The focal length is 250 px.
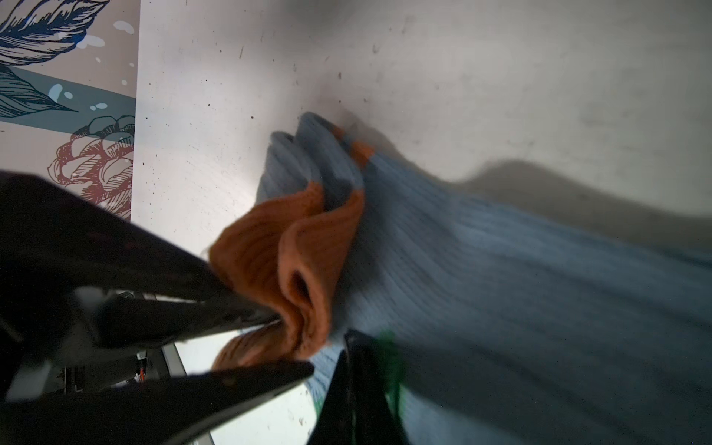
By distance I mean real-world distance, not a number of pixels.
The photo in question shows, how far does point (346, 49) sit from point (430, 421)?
0.127 m

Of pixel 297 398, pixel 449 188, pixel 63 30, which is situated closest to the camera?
pixel 449 188

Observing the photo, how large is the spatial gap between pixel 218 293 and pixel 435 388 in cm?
7.0

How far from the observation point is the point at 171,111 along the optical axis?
0.289 metres

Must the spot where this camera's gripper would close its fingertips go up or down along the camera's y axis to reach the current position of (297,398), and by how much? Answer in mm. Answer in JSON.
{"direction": "down", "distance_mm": 38}

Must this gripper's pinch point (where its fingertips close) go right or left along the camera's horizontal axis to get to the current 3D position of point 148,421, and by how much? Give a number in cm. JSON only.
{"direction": "left", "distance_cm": 3.9}

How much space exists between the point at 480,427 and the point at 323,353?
61 millimetres

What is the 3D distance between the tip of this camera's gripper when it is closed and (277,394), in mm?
30

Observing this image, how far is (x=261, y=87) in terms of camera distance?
0.148 m

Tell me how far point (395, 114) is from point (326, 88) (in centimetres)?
4.1

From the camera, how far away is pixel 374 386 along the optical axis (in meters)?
0.072

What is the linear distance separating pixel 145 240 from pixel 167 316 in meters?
0.038

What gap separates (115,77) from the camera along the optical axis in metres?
0.478

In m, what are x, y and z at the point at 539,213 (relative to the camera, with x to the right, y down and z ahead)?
(0.045, -0.001, 0.060)

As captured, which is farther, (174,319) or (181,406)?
(174,319)

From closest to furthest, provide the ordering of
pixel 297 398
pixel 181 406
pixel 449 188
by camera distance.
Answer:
pixel 181 406, pixel 449 188, pixel 297 398

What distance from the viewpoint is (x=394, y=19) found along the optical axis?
0.282ft

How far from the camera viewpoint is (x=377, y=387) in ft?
0.235

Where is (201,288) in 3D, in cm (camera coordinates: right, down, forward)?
(-4.4, 1.9, 7.1)

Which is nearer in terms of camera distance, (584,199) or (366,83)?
(584,199)

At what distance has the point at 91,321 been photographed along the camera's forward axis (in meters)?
0.071

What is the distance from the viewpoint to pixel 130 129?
515mm

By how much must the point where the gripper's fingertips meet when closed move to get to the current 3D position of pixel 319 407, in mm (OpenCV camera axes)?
(-15, 32, 21)

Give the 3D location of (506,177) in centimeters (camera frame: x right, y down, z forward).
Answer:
(3.9, -1.0, 6.4)

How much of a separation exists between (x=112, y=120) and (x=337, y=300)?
651 mm

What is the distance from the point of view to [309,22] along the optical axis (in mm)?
118

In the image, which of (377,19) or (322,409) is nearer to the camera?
(322,409)
